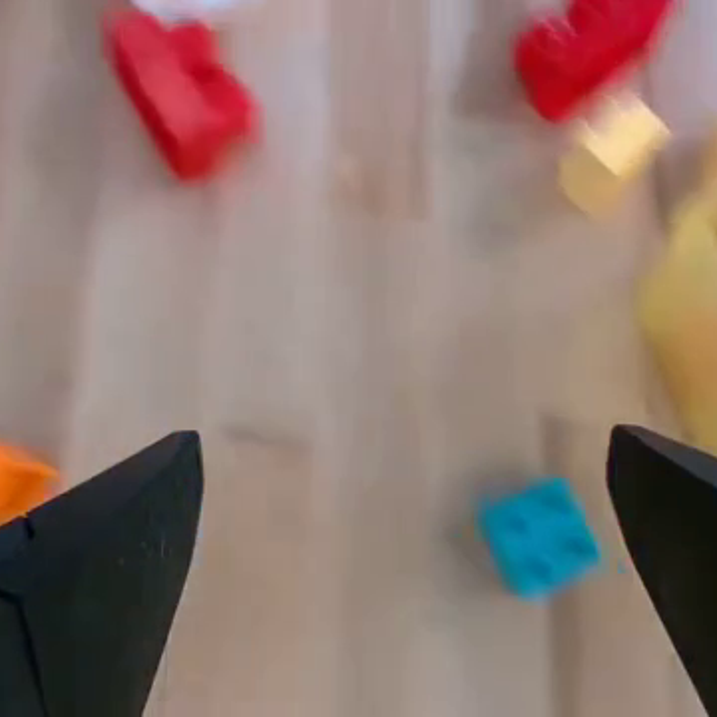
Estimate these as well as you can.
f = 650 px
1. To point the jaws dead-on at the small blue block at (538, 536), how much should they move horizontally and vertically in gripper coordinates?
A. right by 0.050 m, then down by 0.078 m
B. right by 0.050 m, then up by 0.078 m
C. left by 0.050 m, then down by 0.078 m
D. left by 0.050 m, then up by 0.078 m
A
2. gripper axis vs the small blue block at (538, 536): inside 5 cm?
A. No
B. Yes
A
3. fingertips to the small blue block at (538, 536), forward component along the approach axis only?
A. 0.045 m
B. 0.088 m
B
